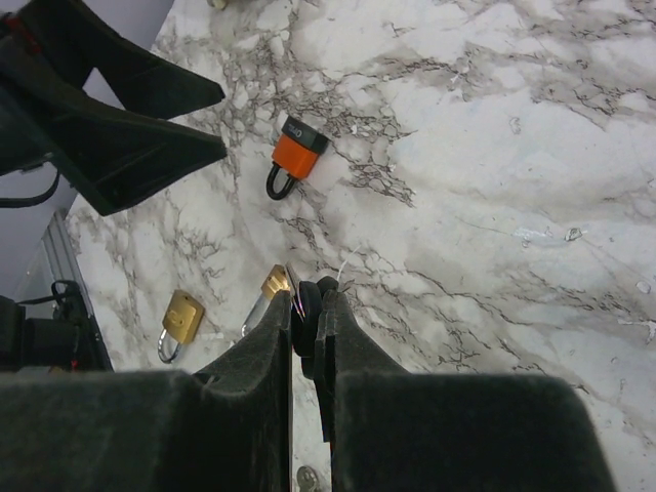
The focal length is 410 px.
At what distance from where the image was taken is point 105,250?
577 millimetres

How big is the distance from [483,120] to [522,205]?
2.61 inches

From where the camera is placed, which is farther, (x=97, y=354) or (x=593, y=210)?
(x=97, y=354)

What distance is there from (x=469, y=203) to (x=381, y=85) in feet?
0.430

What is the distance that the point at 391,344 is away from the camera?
276mm

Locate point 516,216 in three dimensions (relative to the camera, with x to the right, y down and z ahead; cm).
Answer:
(11.3, -1.9, 24.4)

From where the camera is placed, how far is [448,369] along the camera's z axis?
0.250m

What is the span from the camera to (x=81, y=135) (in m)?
0.222

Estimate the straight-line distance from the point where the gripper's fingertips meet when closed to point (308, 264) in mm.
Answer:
188

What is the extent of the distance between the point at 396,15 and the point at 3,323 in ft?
1.762

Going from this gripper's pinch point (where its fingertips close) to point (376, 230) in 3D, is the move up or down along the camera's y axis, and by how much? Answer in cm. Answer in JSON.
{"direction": "up", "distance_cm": 3.2}

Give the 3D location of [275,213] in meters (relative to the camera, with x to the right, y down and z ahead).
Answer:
(-0.050, -0.032, 0.373)

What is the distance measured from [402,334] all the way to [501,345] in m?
0.064

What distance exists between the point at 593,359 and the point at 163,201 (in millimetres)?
469

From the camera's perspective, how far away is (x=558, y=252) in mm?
226

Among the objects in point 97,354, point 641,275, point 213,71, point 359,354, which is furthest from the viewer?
point 97,354

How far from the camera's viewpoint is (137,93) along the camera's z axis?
0.302 m

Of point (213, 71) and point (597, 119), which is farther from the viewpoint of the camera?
point (213, 71)

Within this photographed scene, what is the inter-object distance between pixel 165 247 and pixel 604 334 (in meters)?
0.435

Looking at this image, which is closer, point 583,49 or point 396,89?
point 583,49

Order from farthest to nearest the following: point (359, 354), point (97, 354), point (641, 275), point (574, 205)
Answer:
point (97, 354) > point (574, 205) > point (641, 275) > point (359, 354)

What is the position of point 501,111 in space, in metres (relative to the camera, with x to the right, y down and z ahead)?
(0.112, -0.089, 0.262)

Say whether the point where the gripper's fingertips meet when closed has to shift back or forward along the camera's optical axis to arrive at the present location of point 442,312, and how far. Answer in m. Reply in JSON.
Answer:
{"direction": "forward", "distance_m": 0.110}

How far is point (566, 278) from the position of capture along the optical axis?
221 mm

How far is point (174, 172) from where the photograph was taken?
25.6 centimetres

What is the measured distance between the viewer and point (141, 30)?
2.074ft

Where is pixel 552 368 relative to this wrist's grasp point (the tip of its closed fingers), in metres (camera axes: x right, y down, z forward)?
(0.127, 0.047, 0.067)
